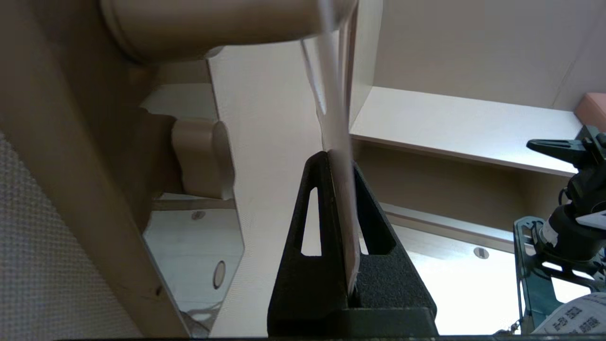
Operator: distance camera the surface at (x=520, y=188)
Robot: approximately 1.47 meters
Operator: Which of the two, the surface at (x=496, y=80) or the surface at (x=528, y=254), is further from the camera?
Robot: the surface at (x=496, y=80)
Operator: How far is the surface at (x=438, y=243) from where the picture was taken?
Robot: approximately 1.27 meters
